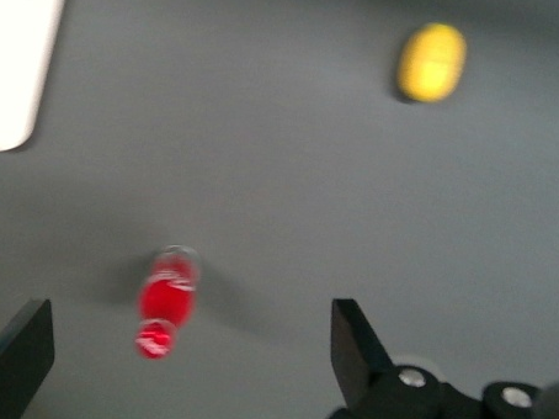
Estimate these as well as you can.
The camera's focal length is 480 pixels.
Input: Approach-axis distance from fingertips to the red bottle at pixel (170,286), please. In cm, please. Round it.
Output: Around 31 centimeters forward.
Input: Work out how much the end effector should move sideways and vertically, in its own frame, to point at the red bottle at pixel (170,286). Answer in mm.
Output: Go 38 millimeters to the left and 128 millimeters down.
